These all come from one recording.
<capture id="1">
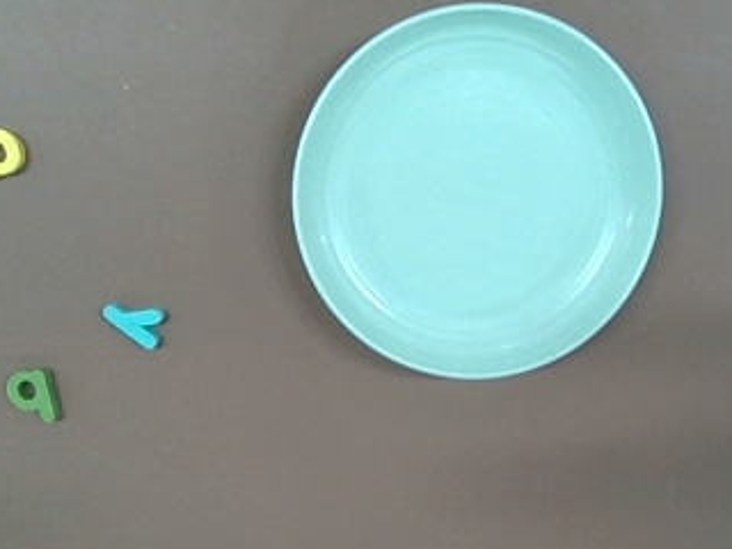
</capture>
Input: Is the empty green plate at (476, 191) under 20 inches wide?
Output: yes
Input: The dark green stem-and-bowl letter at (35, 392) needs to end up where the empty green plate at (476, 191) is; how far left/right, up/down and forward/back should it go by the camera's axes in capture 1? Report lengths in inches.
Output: right: 10.1 inches / up: 4.4 inches / back: 1.1 inches
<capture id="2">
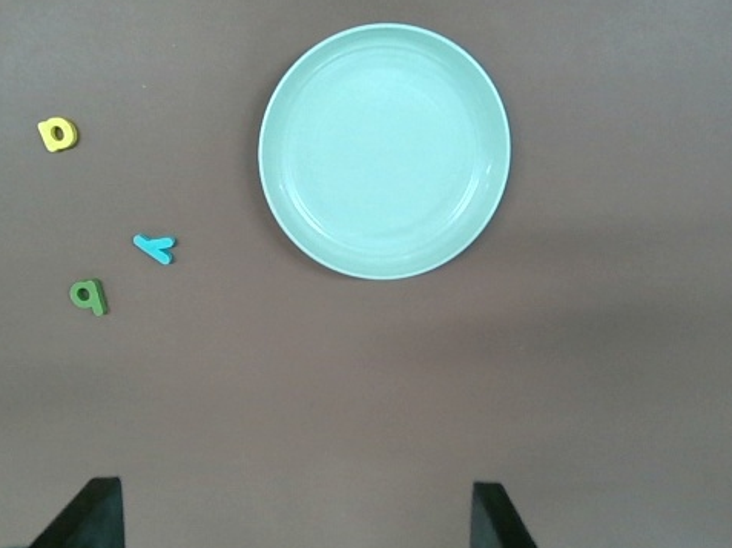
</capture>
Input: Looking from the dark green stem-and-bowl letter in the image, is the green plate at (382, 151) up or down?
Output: up
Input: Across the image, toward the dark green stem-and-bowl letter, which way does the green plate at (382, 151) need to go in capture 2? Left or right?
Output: left
